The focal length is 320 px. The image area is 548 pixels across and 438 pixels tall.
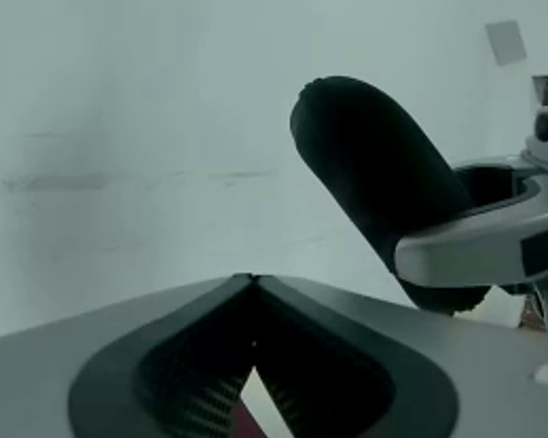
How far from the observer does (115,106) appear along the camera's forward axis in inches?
15.68

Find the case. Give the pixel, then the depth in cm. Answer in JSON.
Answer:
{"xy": [384, 180], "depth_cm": 14.9}

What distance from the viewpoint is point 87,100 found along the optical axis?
0.374 metres

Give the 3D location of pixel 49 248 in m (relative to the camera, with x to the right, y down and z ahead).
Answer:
(-0.311, 0.057, 0.399)

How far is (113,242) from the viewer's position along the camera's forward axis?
45.1 centimetres

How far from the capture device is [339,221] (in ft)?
2.385

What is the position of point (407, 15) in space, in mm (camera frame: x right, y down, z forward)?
(394, -547, 745)

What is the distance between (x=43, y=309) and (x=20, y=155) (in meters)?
0.229

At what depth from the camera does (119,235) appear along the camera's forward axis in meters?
0.454

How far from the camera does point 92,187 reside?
41.3cm

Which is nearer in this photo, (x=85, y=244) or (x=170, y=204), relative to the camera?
(x=85, y=244)

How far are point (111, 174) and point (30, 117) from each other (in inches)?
5.42

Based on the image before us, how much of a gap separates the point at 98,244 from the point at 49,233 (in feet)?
0.234

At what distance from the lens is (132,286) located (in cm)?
48.5

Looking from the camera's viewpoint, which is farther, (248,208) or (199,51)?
(248,208)

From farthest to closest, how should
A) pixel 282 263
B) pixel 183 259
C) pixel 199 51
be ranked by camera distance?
pixel 282 263 → pixel 183 259 → pixel 199 51

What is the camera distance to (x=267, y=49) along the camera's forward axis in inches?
20.30

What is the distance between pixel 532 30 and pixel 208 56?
1.526m
